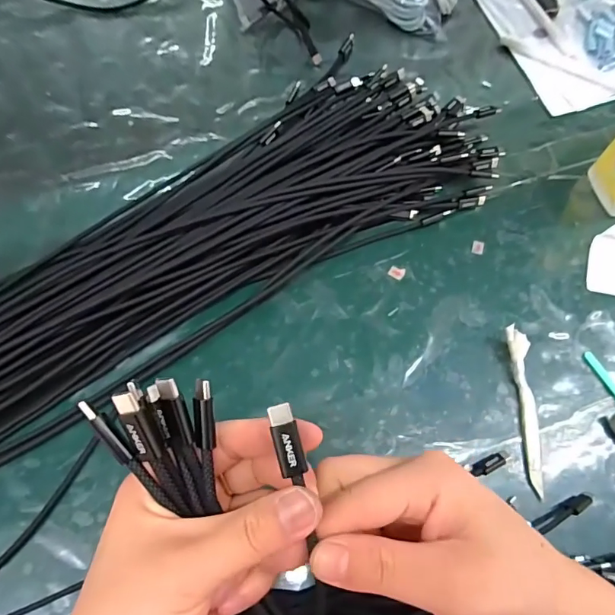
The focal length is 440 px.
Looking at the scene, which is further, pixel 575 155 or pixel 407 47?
pixel 407 47

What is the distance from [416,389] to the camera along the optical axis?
12.59 inches

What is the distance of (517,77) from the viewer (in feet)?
1.481

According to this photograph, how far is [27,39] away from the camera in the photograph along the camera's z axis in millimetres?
503

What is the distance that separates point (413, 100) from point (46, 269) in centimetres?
34.2

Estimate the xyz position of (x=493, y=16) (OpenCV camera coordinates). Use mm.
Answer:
(203, -309, 492)

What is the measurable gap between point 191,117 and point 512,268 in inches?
12.94

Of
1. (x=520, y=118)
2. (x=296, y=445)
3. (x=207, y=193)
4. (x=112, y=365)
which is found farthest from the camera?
(x=520, y=118)

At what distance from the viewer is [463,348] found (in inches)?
13.04

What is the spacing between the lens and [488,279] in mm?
355

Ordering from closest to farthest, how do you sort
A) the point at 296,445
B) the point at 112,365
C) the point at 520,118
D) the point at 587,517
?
the point at 296,445 → the point at 587,517 → the point at 112,365 → the point at 520,118

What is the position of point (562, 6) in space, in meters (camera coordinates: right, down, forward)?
(0.279, -0.321, 0.489)

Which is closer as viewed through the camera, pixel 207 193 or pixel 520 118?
pixel 207 193

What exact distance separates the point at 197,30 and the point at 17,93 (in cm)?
18.6

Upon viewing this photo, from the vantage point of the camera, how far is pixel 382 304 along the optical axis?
0.352 meters

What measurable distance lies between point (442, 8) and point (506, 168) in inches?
7.90

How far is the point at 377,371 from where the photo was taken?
32.7cm

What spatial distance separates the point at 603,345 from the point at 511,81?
285 mm

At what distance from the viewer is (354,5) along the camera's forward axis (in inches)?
20.18

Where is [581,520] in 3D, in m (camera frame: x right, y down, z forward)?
(0.189, 0.147, 0.270)

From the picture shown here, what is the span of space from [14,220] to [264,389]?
10.37 inches

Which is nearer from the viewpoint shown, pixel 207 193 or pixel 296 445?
pixel 296 445

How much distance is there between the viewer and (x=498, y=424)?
0.993 ft
